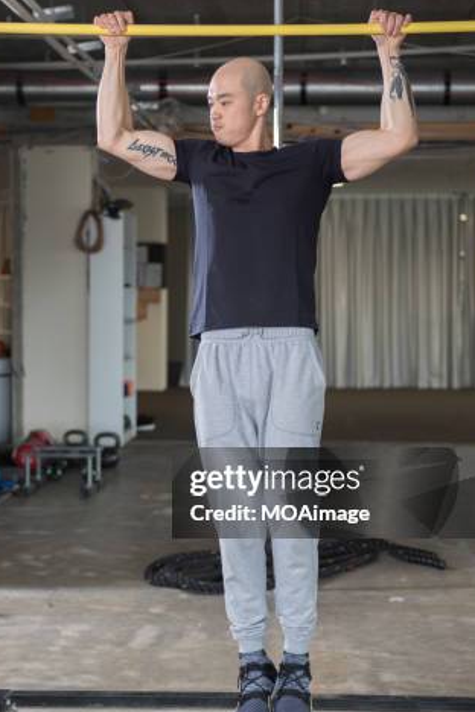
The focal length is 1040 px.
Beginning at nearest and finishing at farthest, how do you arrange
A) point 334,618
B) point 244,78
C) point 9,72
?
point 244,78 → point 334,618 → point 9,72

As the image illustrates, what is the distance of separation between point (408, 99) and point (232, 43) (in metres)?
4.85

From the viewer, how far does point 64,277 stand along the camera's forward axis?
28.2ft

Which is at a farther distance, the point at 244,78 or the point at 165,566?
the point at 165,566

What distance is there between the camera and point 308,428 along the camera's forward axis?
249 centimetres

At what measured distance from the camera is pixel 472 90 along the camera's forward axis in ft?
22.4

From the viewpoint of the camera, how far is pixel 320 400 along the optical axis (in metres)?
2.52

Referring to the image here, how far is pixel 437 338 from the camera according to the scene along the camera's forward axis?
14.7m

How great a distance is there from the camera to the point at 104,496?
7113mm

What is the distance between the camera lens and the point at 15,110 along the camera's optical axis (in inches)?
313

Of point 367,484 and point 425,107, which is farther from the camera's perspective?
point 425,107

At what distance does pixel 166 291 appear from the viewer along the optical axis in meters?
14.5

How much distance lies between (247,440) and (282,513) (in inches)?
7.7

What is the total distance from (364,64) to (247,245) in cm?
531

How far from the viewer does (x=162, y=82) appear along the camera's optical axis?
6960 millimetres

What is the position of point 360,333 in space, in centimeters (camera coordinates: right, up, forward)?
(175, 31, 1482)

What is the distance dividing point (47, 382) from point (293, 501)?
637 cm

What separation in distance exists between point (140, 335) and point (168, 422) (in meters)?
3.14

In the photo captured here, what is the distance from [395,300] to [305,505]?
12463 millimetres

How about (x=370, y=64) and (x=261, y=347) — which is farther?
(x=370, y=64)

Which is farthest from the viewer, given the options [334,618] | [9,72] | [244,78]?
[9,72]

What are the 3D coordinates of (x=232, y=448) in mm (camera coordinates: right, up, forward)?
(-13, -221, 2504)

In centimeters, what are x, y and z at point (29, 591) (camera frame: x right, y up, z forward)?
(-95, -108, 480)
